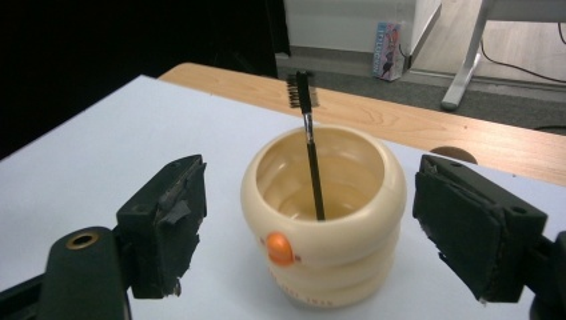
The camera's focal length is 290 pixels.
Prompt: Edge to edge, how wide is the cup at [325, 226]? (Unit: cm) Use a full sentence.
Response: The estimated width of the cup at [325, 226] is 9.0 cm.

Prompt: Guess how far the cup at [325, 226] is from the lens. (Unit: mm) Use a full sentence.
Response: The distance between the lens and the cup at [325, 226] is 151 mm.

